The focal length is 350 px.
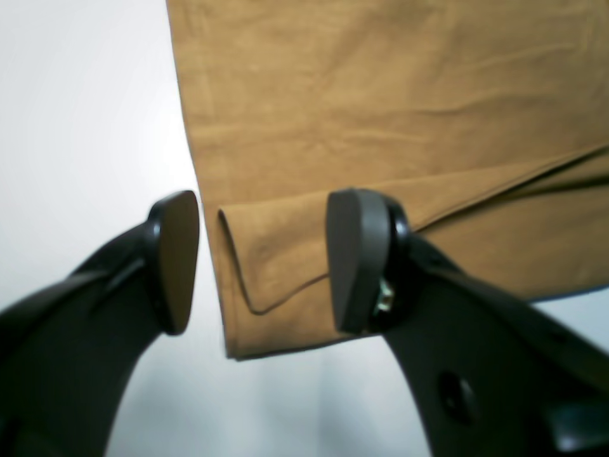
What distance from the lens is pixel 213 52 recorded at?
246 mm

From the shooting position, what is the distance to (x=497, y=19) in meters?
0.293

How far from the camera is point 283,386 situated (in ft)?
0.715

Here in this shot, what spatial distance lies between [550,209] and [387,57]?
166mm

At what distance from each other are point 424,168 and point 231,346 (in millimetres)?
184

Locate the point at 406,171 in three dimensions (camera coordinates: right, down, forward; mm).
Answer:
(72, -41, 257)

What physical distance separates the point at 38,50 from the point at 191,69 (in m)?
0.108

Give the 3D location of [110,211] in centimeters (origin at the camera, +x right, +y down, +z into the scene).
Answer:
(-12.8, -1.2, 21.6)

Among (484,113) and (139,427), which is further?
(484,113)

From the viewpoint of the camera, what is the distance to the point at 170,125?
0.761 ft

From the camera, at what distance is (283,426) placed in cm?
21.4

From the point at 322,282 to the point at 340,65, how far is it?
16.1 cm

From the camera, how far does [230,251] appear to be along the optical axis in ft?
0.732

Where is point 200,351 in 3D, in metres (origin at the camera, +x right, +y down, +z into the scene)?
(-0.066, 0.078, 0.212)

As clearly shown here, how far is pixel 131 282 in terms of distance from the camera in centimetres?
7.7

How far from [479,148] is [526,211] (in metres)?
0.057

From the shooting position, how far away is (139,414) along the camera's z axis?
0.200 meters

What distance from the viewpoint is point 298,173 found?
0.242 m

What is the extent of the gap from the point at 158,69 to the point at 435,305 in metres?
0.245
